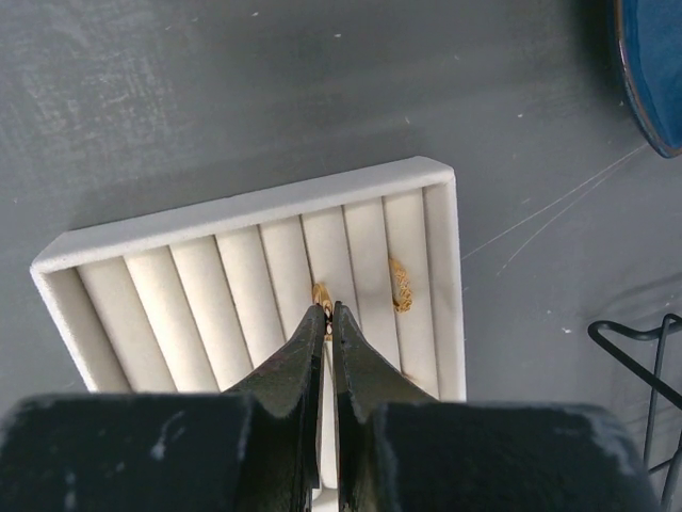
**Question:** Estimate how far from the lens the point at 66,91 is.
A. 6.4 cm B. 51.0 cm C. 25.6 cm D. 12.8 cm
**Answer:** D

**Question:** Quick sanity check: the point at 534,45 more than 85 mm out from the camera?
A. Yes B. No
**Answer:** A

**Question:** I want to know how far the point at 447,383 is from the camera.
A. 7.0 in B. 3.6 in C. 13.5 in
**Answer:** A

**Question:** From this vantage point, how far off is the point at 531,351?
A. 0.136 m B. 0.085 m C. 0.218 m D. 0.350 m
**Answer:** C

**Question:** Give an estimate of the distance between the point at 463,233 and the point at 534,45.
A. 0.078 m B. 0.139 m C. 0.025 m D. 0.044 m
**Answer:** A

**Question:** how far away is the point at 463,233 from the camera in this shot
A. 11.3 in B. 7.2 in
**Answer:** B

